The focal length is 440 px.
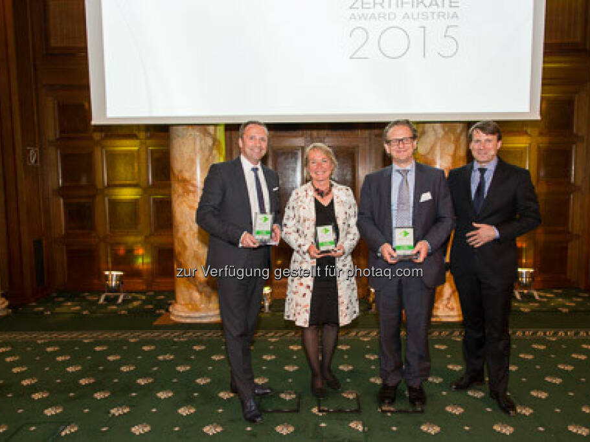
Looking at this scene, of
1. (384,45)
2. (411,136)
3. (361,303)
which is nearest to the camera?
(411,136)

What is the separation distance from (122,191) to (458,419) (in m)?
4.43

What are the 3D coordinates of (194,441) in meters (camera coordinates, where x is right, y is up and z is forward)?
(-0.50, -1.11, 2.24)

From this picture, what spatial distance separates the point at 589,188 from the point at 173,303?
4.84 metres

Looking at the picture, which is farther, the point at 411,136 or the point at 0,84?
the point at 0,84

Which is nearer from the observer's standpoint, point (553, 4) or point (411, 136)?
point (411, 136)

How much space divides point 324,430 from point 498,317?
111 centimetres

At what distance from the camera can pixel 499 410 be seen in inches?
96.8

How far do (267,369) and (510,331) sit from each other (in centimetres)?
214

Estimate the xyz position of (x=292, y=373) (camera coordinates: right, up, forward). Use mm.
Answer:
(-17, -1038, 3031)

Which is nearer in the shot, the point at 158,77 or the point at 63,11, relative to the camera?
the point at 158,77

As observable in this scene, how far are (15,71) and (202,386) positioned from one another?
3999 mm

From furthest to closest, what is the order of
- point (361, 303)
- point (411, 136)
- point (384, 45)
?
1. point (361, 303)
2. point (384, 45)
3. point (411, 136)

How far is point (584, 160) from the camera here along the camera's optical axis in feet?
16.8

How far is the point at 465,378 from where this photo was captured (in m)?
2.72

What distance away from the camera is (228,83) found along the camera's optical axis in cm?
315

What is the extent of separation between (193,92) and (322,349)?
1971 millimetres

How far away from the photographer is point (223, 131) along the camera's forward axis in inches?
166

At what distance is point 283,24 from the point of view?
308 cm

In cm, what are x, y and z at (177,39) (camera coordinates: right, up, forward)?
(-82, 127, 312)

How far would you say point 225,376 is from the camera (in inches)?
118

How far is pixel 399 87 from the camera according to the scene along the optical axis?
10.1 ft

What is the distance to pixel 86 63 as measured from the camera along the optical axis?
5.11 metres
